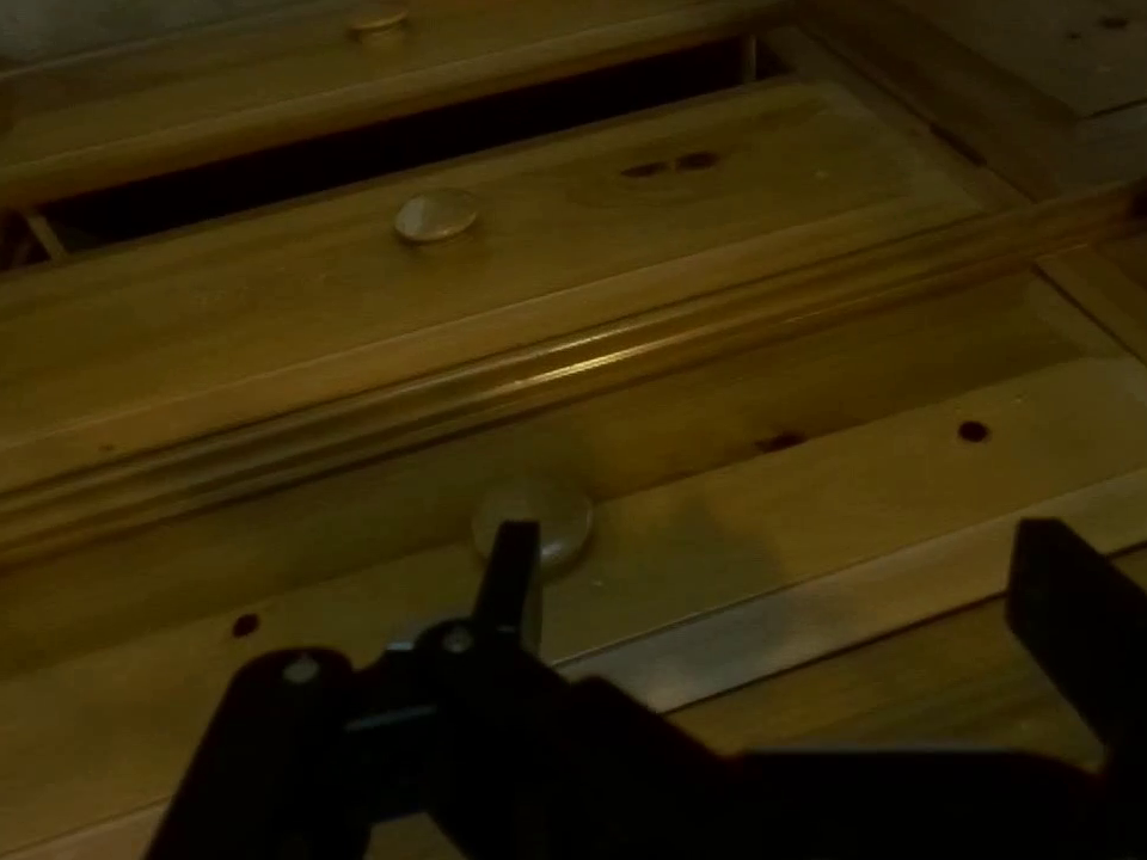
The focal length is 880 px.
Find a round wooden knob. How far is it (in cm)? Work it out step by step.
Position in the image: (436, 216)
Endpoints: (395, 224), (477, 207)
Span in pixels = √((477 - 395)² + (224 - 207)²) = 84 px
True span ≈ 4.4 cm
Depth = focal length × true span / span in pixels = 880 × 4.4 / 84 = 46.1 cm
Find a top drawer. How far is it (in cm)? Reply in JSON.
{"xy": [123, 350], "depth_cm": 43.0}
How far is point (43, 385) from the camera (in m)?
0.416
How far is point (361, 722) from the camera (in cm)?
10.9
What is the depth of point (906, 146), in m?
0.489
